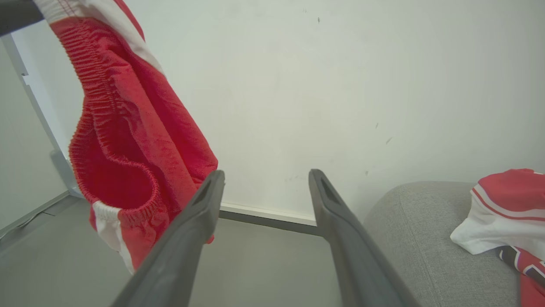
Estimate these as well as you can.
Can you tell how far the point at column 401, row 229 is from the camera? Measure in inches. 12.1 in
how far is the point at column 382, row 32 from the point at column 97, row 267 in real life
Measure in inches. 37.1 in
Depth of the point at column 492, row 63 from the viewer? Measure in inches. 14.9 in
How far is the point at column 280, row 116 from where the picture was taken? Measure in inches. 21.1 in
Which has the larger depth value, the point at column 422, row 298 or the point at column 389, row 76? the point at column 389, row 76
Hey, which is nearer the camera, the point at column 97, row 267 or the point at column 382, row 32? the point at column 382, row 32
